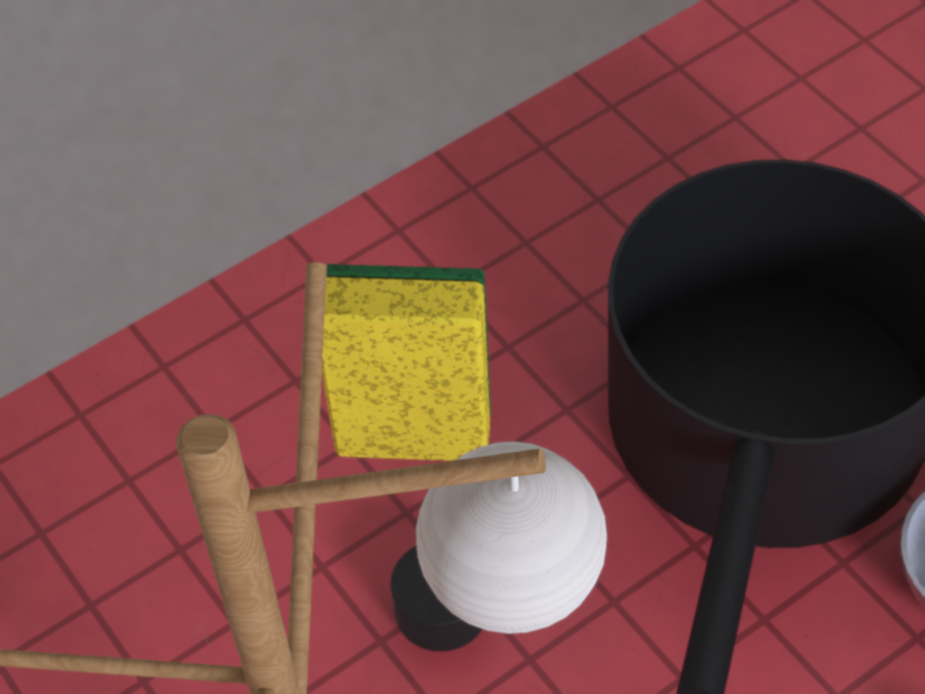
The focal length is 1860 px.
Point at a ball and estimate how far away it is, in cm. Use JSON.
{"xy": [513, 545], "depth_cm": 52.5}
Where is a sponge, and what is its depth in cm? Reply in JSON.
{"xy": [406, 361], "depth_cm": 75.7}
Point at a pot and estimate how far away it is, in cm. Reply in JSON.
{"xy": [770, 351], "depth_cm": 114.7}
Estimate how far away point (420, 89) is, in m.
2.501
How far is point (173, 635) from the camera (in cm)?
105.2
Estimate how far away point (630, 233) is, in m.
1.064
